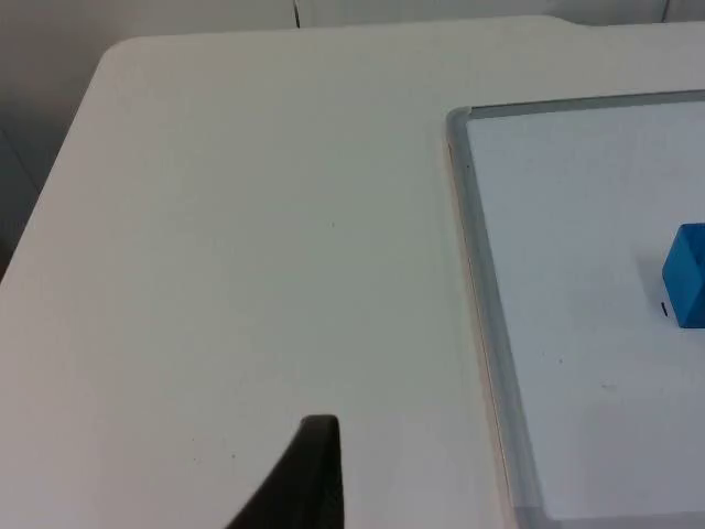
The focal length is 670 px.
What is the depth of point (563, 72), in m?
0.652
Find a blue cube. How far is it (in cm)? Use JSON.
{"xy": [684, 269], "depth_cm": 43.8}
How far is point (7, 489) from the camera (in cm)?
40.4
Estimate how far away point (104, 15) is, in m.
0.733
